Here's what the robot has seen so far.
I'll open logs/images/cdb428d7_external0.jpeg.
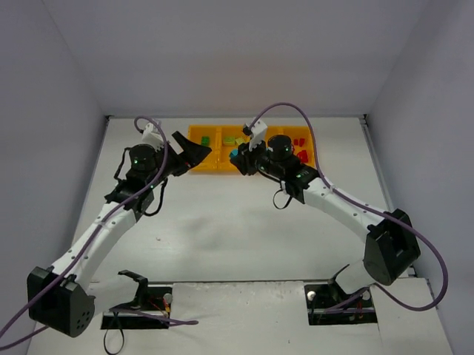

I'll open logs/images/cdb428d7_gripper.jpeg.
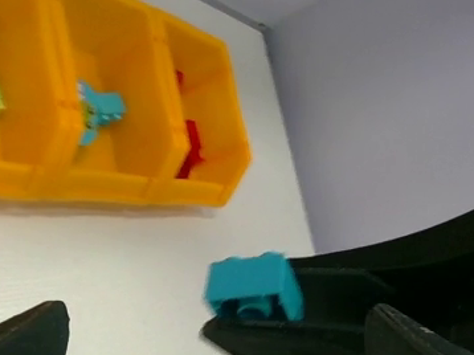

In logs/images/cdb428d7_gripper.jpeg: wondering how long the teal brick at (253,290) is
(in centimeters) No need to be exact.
about 4cm
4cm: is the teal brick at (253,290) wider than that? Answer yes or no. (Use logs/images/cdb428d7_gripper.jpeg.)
no
